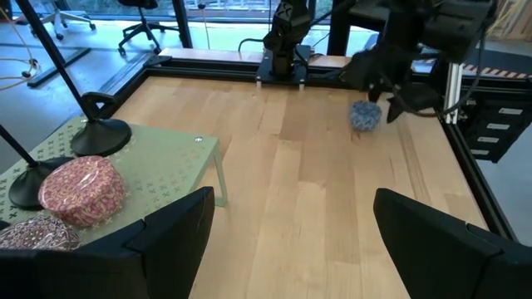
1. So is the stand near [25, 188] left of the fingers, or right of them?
left
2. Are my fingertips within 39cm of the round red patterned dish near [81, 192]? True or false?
true
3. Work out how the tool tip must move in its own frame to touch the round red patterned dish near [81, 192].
left by 17.1cm; down by 5.6cm; forward by 10.7cm
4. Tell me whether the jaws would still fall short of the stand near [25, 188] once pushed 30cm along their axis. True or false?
false
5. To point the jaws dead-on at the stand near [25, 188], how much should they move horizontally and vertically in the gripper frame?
left by 25.7cm; down by 7.1cm
